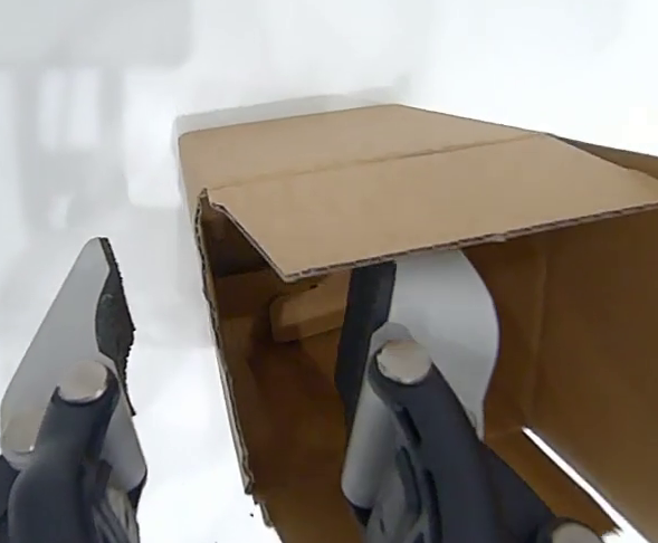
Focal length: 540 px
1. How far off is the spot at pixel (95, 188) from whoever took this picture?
18 cm
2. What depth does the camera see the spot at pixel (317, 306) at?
21 cm
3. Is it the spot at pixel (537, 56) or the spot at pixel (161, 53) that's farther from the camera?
The spot at pixel (537, 56)
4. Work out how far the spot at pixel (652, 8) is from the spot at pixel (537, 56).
6 cm
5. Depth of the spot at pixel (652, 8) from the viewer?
22 cm
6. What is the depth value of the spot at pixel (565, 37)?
21 cm
